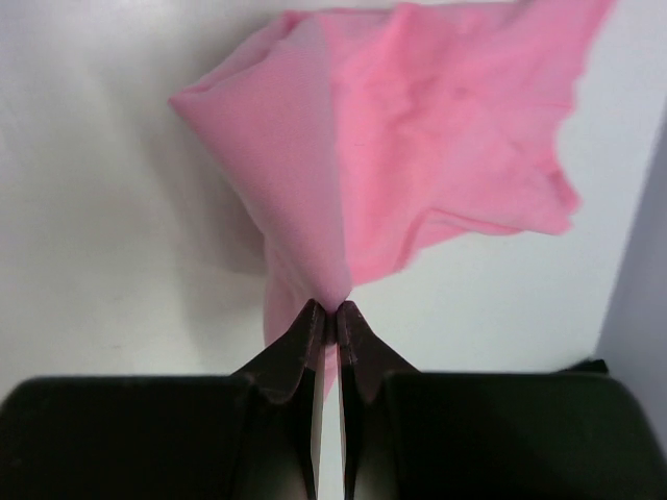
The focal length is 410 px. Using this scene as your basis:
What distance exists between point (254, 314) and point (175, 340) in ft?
0.181

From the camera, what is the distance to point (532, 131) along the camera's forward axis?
0.336 metres

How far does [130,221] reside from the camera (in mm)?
225

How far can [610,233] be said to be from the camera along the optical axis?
49.0 cm

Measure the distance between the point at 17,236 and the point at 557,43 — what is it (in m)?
0.374

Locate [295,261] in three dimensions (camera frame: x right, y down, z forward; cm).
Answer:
(-1.2, 0.5, 14.4)

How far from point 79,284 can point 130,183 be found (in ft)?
0.215

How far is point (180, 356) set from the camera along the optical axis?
28.1 cm

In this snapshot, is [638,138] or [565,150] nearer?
[565,150]

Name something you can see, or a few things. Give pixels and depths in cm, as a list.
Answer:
- pink t-shirt [438, 135]: 28.7 cm

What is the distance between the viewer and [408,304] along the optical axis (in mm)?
370

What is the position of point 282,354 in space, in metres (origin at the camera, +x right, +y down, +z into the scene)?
(-0.010, 0.023, 0.090)

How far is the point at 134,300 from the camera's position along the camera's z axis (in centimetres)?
24.7

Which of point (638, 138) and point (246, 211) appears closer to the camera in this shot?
point (246, 211)

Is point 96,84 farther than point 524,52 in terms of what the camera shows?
No

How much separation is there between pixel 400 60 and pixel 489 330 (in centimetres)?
32.3

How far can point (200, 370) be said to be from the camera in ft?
0.962

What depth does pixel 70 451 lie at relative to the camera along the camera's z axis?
1.18 inches
